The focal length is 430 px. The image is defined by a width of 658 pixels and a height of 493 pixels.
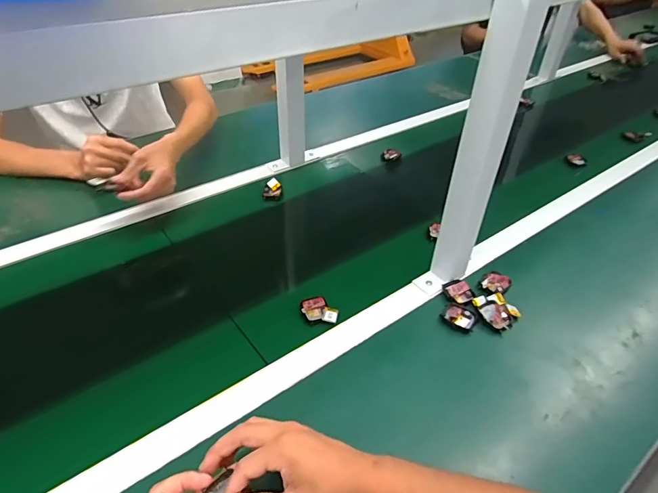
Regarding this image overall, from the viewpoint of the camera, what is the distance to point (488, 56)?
456 millimetres

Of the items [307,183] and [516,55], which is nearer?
[516,55]

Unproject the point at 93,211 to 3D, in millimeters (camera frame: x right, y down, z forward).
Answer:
(-457, -68, 833)

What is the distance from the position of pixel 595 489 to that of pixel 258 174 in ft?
2.37

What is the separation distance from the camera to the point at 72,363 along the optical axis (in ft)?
3.96

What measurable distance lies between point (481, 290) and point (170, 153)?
56.9cm

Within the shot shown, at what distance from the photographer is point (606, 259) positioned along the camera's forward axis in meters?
0.67

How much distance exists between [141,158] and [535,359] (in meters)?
0.68

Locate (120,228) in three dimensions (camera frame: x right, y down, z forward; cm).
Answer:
(-37.7, -3.2, 77.5)

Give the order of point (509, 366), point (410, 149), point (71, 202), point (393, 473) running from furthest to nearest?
point (410, 149), point (71, 202), point (509, 366), point (393, 473)

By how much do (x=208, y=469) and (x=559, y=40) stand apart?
1315mm

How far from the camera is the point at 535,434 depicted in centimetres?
47.7

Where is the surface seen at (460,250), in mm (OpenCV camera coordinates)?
(187, 5, 609)

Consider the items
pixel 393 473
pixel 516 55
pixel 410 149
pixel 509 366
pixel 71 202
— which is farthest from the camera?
pixel 410 149

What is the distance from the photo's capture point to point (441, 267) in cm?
63.9

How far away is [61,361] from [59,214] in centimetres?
60.6

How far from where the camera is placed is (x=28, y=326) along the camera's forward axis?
3.726 feet

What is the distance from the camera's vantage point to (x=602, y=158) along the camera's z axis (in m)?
1.03

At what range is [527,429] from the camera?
482mm

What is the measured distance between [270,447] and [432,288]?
35.4cm

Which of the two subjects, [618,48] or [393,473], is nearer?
[393,473]

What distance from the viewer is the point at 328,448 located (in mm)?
378
